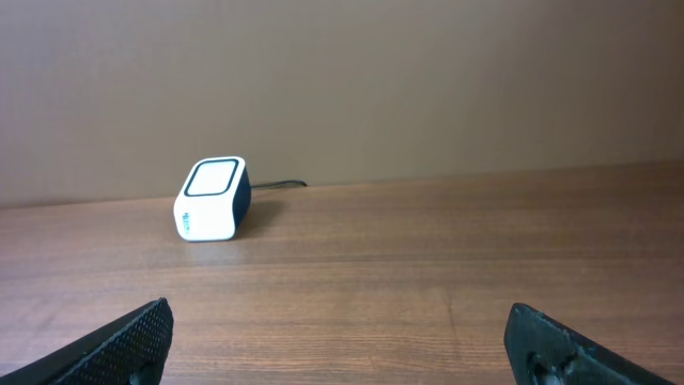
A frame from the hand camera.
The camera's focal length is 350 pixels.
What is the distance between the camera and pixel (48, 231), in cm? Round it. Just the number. 60
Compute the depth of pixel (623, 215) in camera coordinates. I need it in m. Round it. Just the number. 0.46
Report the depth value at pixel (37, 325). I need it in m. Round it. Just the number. 0.38
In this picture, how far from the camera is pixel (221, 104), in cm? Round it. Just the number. 60
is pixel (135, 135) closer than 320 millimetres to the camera No
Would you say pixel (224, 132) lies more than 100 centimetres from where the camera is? No
